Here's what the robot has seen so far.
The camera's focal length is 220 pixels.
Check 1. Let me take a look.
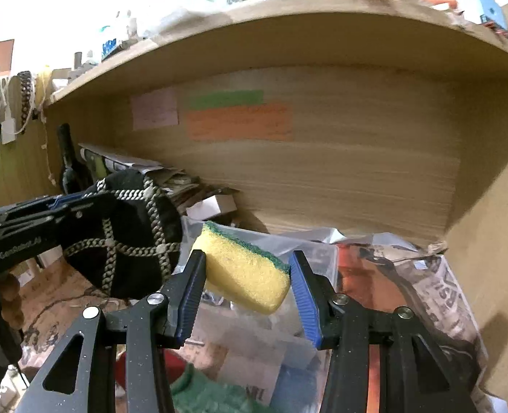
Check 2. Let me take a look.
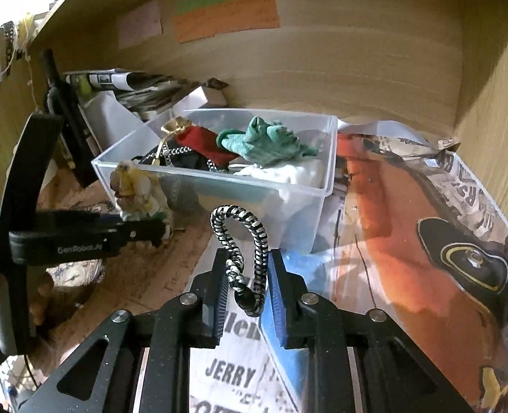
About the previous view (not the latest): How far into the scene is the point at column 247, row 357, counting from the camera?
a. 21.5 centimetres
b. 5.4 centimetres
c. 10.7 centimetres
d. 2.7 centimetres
a
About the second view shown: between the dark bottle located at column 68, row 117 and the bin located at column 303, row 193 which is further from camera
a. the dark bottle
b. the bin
a
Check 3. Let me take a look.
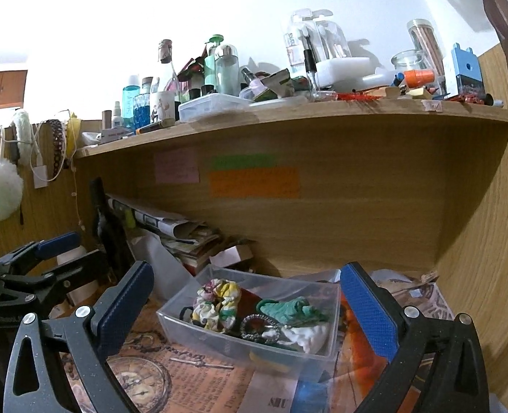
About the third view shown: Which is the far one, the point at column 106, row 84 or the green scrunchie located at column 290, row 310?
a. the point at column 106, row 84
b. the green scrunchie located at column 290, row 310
a
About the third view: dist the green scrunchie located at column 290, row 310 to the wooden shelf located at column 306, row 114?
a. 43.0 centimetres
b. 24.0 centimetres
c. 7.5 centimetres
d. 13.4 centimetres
b
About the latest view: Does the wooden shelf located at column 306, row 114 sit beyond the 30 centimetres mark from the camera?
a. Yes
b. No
b
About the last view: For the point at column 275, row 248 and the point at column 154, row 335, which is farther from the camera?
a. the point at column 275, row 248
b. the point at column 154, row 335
a
